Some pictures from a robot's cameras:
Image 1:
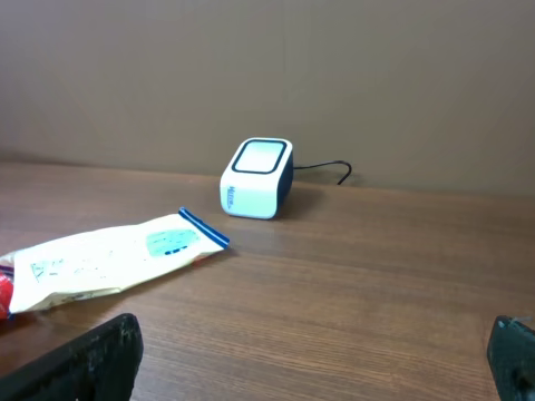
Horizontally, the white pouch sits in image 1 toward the left.
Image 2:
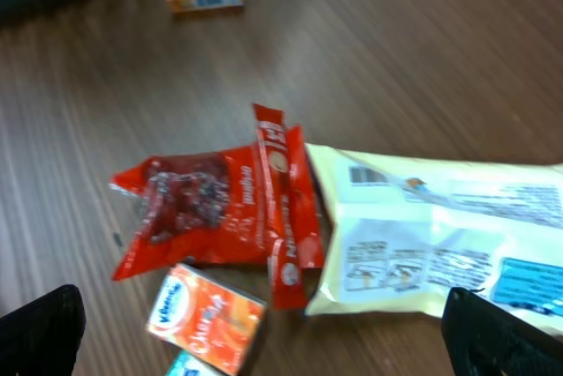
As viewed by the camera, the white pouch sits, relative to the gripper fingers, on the right.
